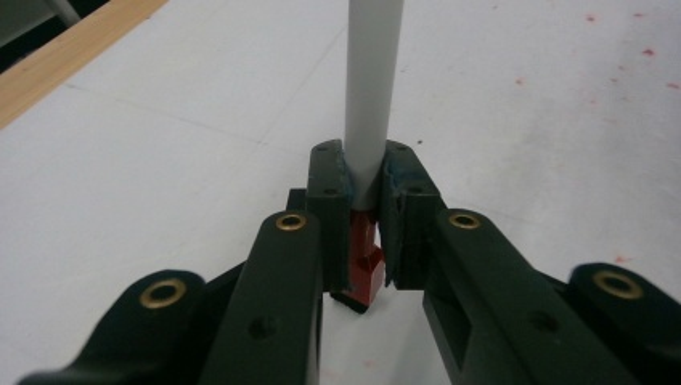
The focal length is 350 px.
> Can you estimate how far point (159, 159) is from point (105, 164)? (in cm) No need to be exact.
The distance is about 3cm.
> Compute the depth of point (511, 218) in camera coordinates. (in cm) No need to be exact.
Close to 14cm.
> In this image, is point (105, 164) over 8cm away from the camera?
Yes
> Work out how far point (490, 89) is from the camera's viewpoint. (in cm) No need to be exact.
Its depth is about 19cm.
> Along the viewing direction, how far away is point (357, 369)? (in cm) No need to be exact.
I'd say 11cm.
